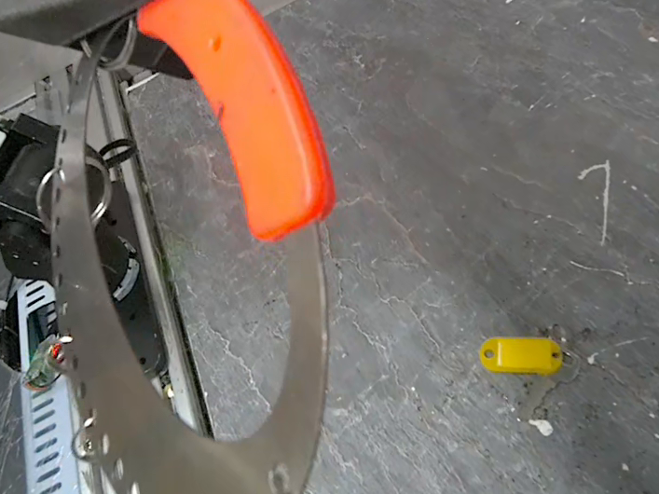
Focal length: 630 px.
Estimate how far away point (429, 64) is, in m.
0.569
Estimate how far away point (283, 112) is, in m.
0.110
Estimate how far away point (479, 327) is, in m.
0.415
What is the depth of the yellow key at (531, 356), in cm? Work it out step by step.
Actual size ~ 5.1 cm
Endpoints: (480, 356), (565, 356)
Size in the image = 565 - 480 = 85 px
Depth = focal length * actual size / size in the image = 630 * 5.1 / 85 = 37.8 cm
